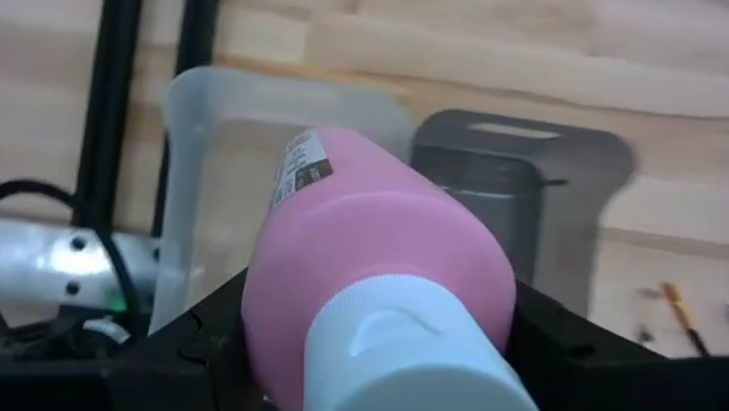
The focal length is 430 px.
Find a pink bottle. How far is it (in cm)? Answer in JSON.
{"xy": [378, 292], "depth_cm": 6.4}
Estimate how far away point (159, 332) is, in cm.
6.7
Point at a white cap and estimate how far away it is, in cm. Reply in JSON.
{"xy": [408, 370], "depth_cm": 4.7}
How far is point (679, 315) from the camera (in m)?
0.34
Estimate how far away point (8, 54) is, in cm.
30.9
